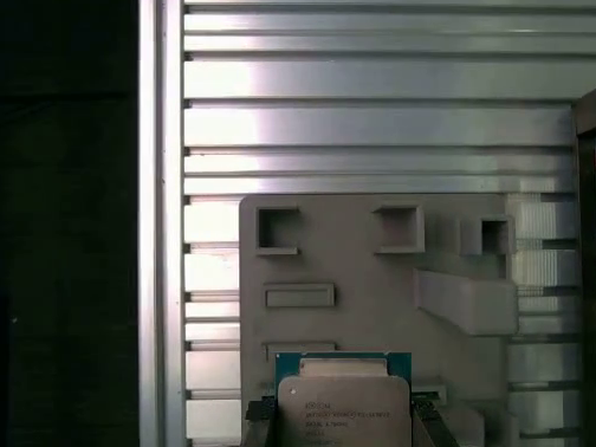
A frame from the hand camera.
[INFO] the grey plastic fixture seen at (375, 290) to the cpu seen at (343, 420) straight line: 23.6 cm
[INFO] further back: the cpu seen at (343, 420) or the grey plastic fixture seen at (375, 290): the grey plastic fixture
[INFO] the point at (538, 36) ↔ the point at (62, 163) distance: 117.5 cm
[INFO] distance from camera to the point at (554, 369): 38.1 cm
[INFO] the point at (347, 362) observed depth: 15.7 cm
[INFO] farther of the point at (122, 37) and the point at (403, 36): the point at (122, 37)
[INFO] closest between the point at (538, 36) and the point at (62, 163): the point at (538, 36)
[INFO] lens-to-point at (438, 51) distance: 39.4 cm
